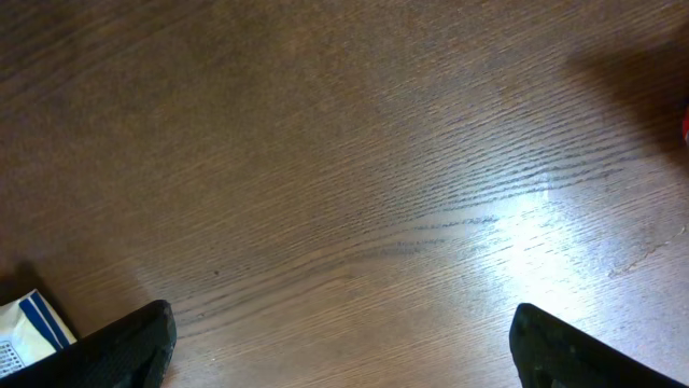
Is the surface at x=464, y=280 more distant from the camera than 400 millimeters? no
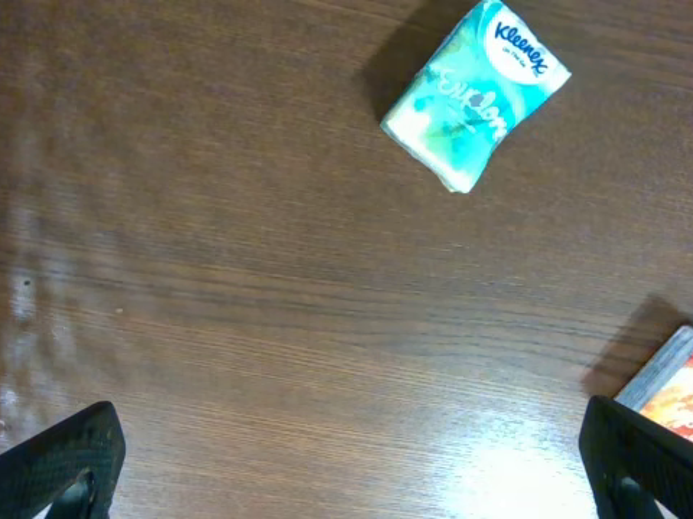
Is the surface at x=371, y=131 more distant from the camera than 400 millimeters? no
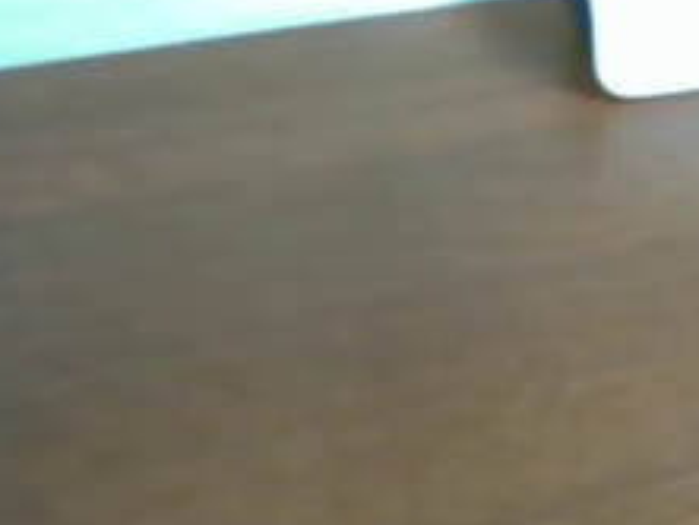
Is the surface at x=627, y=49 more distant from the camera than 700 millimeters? no
